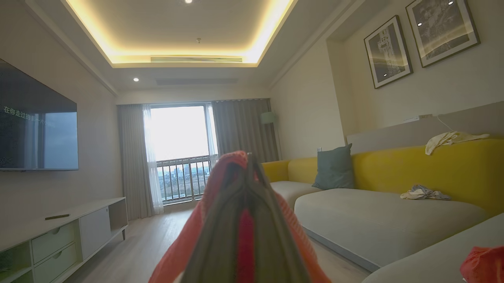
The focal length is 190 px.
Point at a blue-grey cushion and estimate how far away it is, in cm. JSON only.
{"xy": [334, 166], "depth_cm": 185.6}
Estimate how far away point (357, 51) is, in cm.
232.7
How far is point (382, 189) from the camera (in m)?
1.496
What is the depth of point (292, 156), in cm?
345.8
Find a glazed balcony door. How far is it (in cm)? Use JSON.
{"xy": [179, 133], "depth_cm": 353.7}
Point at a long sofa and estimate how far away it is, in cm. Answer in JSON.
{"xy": [393, 220], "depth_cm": 91.2}
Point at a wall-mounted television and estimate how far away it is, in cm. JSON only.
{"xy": [37, 130], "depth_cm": 133.5}
